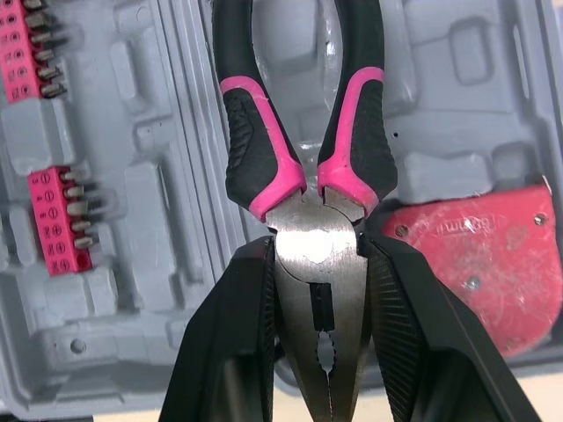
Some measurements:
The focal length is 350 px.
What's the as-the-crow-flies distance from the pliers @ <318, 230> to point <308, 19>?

About 9.8 centimetres apart.

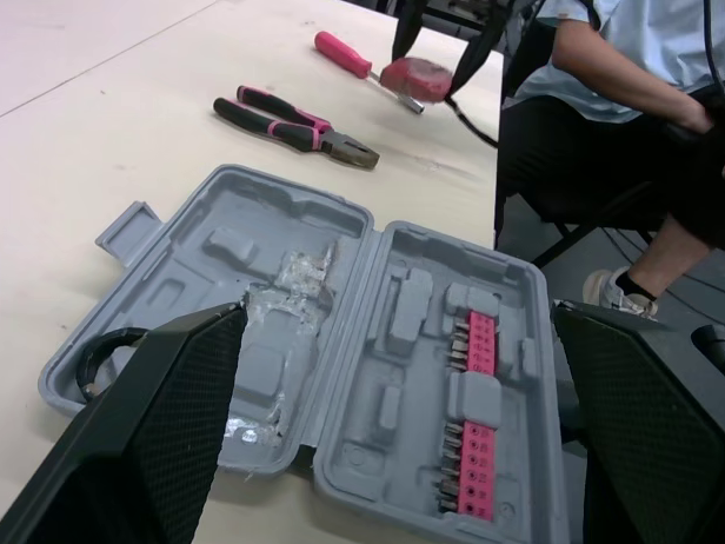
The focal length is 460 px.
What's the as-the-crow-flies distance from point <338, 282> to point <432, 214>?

About 13.4 centimetres apart.

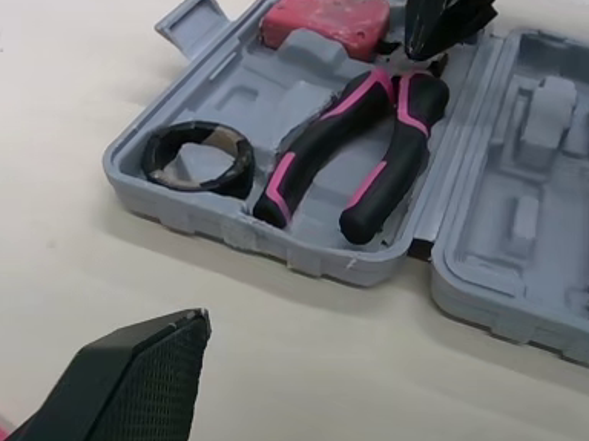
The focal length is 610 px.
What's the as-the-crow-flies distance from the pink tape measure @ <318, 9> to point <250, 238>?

About 16.2 centimetres apart.

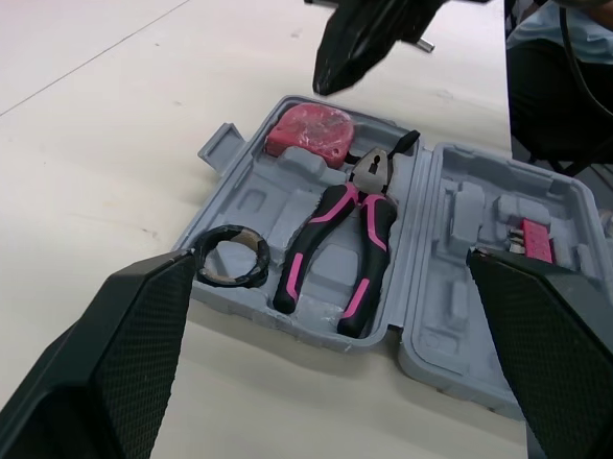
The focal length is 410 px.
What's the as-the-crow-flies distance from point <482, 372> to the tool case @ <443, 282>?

About 5.5 centimetres apart.

